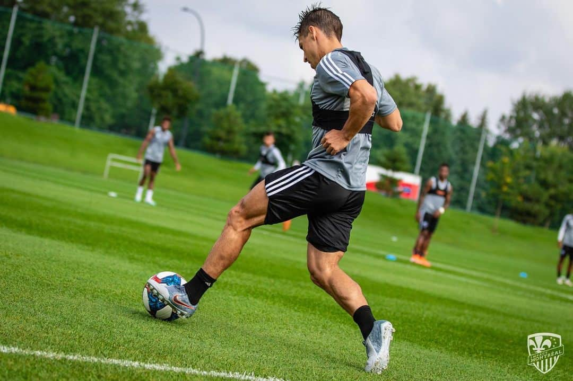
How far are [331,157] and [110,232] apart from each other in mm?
6376

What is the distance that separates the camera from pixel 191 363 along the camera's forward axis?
383 centimetres

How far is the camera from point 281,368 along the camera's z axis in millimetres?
4141

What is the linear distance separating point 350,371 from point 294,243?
10.9 metres

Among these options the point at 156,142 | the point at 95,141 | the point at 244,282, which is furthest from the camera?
the point at 95,141

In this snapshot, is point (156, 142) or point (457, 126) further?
point (457, 126)

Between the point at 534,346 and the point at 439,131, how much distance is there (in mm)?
39804

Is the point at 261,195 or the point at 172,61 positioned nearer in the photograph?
the point at 261,195

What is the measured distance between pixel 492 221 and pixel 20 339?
43.1 m

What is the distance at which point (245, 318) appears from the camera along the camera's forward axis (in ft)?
18.9

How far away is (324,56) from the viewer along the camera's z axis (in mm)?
4641

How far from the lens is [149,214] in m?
15.1

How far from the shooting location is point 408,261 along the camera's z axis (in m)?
16.7

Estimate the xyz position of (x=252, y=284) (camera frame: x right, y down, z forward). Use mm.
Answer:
(-396, 1088, 7945)

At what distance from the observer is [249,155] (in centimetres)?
4406

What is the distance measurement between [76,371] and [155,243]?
687cm

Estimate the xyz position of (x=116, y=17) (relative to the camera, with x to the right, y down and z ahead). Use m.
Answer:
(-16.31, -16.64, 66.00)

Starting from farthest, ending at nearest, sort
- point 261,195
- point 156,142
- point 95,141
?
1. point 95,141
2. point 156,142
3. point 261,195

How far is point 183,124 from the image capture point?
43.0m

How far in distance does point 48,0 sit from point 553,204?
45262 mm

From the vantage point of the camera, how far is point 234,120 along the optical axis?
42.6 metres

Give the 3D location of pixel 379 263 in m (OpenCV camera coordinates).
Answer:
(1.95, 1.53, 14.43)

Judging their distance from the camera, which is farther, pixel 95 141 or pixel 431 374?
pixel 95 141
